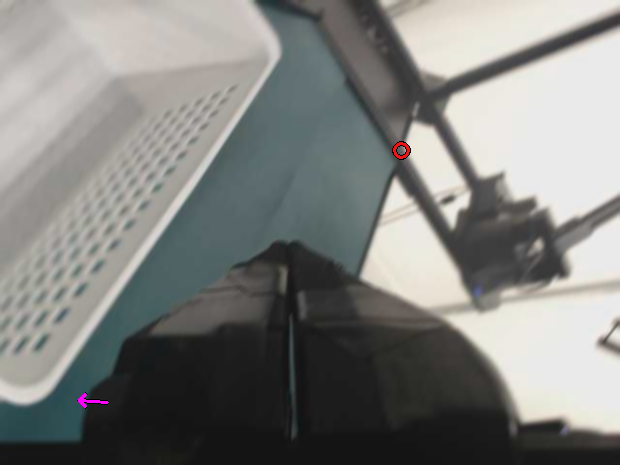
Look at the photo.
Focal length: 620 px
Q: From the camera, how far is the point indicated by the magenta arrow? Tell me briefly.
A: The depth is 390mm.
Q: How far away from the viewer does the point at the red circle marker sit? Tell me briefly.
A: Somewhere near 798mm.
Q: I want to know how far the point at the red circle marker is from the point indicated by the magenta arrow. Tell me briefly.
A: Straight line: 533mm.
